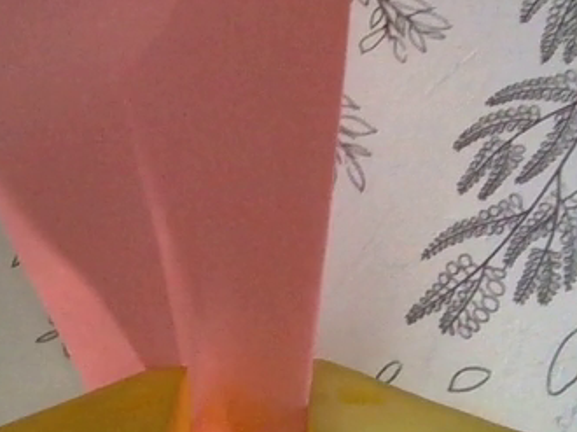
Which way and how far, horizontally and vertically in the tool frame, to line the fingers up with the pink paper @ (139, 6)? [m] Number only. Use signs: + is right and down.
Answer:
[-0.018, -0.042]
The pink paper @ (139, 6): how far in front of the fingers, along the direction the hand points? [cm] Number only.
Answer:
4.9
